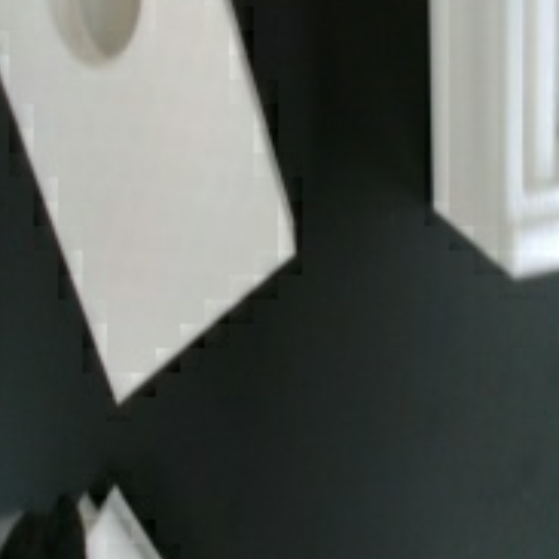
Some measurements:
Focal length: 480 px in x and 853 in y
Tell me the distance from the camera to pixel (520, 267).

10.7 cm

Tell me the distance from the camera to pixel (142, 71).

13.3 cm

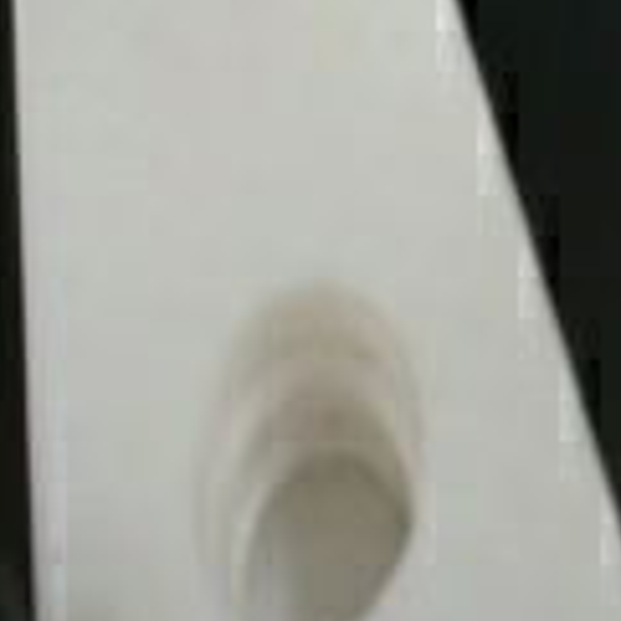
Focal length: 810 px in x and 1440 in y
Tell me the distance from the camera to pixel (603, 238).

12.7 cm

Tell me the distance from the camera to pixel (413, 7).

11.0 cm

